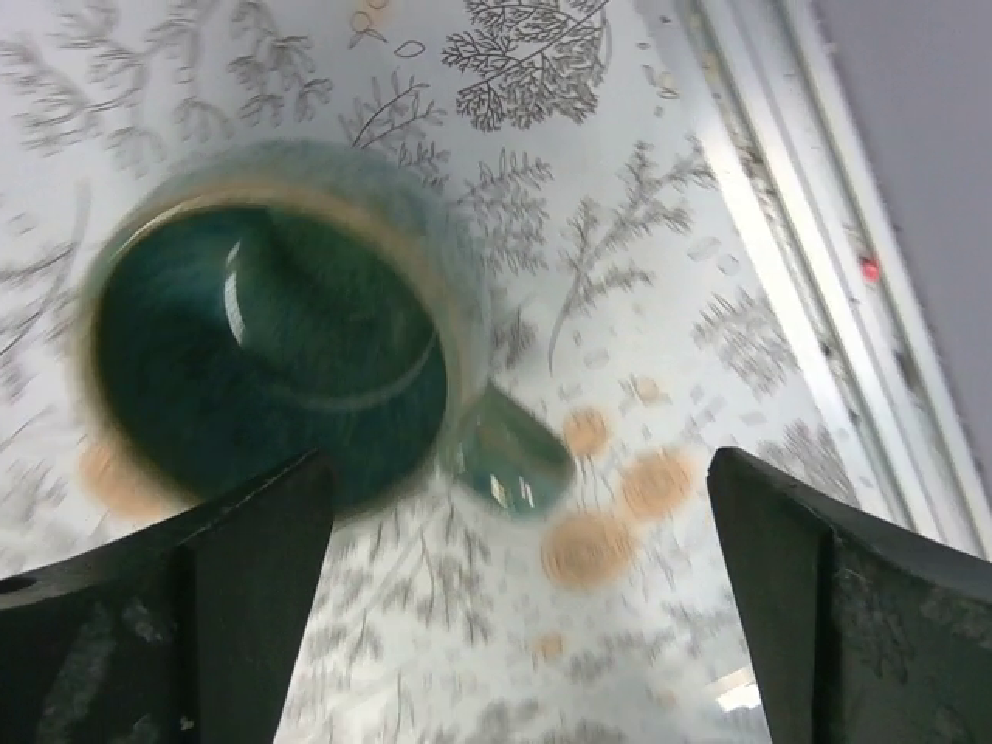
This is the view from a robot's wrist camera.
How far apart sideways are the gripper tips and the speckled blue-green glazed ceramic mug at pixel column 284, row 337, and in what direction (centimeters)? It comes to 8.5 centimeters left.
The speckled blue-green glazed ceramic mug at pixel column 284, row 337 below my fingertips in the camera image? No.
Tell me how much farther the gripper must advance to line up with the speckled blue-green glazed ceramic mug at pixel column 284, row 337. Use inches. Roughly 3.2 inches.
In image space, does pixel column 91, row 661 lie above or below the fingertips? Pixel column 91, row 661 appears below the fingertips in the photo.
